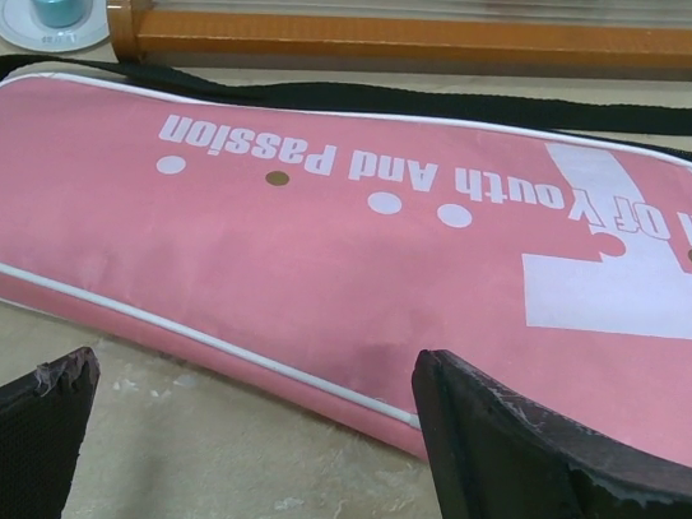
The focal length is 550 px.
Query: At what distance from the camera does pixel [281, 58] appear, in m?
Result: 0.266 m, roughly.
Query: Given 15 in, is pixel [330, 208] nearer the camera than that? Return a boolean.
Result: true
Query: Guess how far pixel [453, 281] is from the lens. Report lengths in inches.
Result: Roughly 7.0 in from the viewpoint.
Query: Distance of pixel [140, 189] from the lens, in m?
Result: The camera is 0.185 m from pixel [140, 189].
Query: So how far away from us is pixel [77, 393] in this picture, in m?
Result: Approximately 0.129 m.
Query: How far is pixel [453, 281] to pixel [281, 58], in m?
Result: Roughly 0.153 m.
